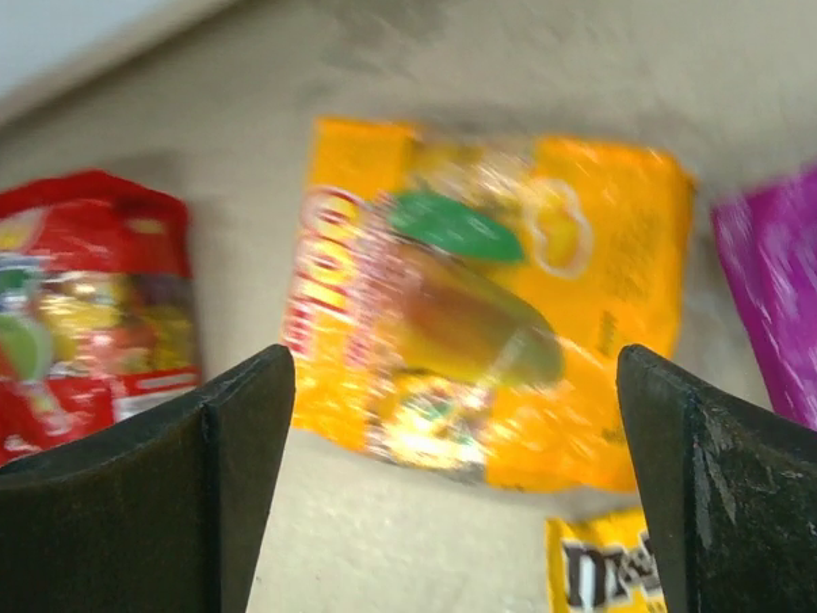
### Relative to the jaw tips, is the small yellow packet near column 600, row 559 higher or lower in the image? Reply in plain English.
The small yellow packet near column 600, row 559 is lower in the image.

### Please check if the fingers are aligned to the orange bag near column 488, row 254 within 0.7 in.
No.

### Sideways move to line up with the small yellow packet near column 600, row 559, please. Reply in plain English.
Looks like 2.3 in right.

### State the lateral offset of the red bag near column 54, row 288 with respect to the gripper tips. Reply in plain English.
7.3 in left.

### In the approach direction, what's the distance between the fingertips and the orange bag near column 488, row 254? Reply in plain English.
2.7 in along the approach axis.

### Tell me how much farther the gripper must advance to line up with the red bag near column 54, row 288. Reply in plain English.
3.5 in or so.

